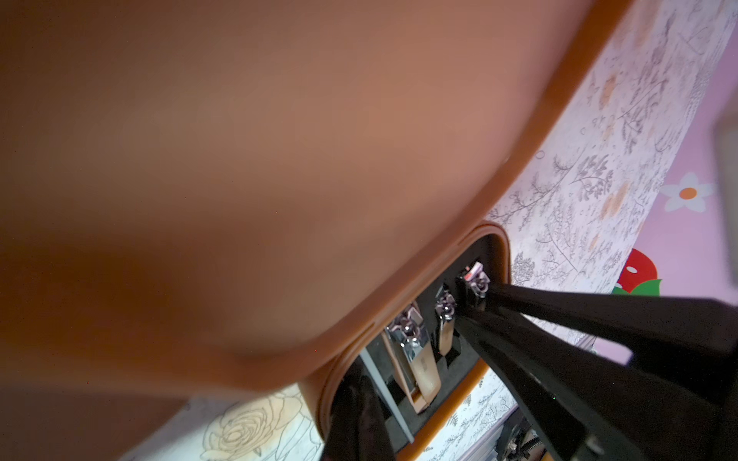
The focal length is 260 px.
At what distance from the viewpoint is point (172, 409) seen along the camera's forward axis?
7.1cm

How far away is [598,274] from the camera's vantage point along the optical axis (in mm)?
337

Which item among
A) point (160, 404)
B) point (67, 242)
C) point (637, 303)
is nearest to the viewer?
point (67, 242)

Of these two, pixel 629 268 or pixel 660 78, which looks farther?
pixel 629 268

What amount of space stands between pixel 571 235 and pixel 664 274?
0.427 m

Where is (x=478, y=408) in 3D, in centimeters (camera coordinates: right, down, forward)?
(10.5, 14.3, 23.0)

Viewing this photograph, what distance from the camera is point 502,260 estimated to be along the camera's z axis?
0.137 m

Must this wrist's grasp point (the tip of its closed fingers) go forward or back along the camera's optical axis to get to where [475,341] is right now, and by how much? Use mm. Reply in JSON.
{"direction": "forward", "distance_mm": 24}

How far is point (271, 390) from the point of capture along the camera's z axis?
0.082 m

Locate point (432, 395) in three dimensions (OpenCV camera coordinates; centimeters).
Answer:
(3.6, 7.5, 13.1)

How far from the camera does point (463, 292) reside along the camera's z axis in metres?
0.126

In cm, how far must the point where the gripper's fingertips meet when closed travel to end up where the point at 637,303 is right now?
10.7

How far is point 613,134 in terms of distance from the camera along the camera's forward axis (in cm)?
20.2

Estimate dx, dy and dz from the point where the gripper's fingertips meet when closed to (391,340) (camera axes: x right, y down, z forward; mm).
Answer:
(12, -12, 6)

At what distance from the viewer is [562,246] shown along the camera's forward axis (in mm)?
218

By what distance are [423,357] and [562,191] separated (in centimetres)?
15.4

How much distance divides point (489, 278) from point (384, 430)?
10.1cm

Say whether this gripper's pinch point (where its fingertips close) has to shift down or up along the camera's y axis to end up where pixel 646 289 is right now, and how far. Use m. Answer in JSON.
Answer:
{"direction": "down", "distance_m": 0.040}

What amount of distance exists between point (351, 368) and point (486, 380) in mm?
181

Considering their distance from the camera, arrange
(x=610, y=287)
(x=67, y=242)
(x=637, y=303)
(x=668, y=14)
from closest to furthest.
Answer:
(x=67, y=242), (x=637, y=303), (x=668, y=14), (x=610, y=287)

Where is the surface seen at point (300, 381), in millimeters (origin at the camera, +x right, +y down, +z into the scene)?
(-21, 46, 87)

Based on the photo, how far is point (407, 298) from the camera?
10.2 centimetres

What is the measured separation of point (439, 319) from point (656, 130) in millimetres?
339

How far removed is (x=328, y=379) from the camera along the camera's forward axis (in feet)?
0.280

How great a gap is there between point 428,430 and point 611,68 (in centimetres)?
23.0

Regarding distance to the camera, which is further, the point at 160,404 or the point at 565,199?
the point at 565,199

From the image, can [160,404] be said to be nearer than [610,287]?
Yes
